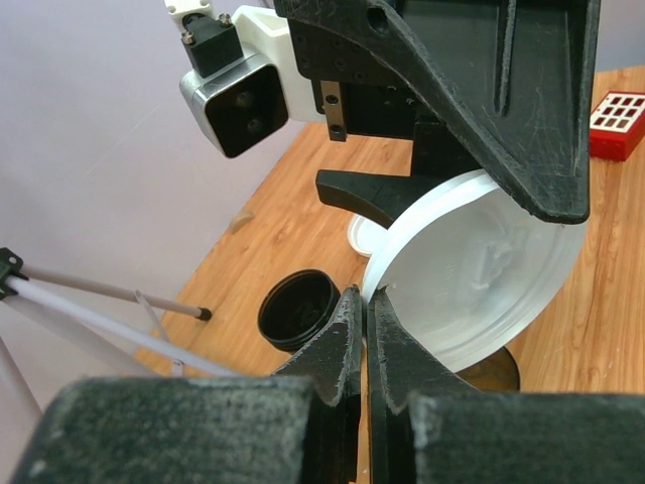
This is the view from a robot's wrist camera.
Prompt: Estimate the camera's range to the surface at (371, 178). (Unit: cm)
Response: around 22.8 cm

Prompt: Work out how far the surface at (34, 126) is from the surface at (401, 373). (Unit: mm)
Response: around 697 mm

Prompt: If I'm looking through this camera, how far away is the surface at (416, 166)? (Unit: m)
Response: around 0.220 m

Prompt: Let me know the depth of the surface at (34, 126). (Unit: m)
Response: around 0.623 m

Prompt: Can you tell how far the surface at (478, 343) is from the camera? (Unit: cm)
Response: around 17.2 cm

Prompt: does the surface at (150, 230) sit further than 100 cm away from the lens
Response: no

